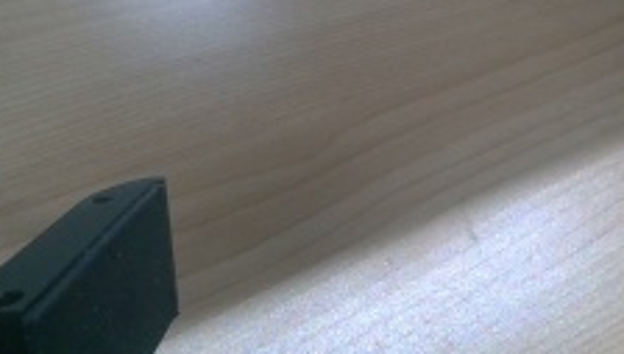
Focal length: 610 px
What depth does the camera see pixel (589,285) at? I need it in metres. 0.146
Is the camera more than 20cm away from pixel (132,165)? no
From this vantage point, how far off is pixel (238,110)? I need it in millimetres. 177
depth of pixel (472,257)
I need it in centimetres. 15.0
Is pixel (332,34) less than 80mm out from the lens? no
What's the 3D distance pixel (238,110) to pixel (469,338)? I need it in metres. 0.090
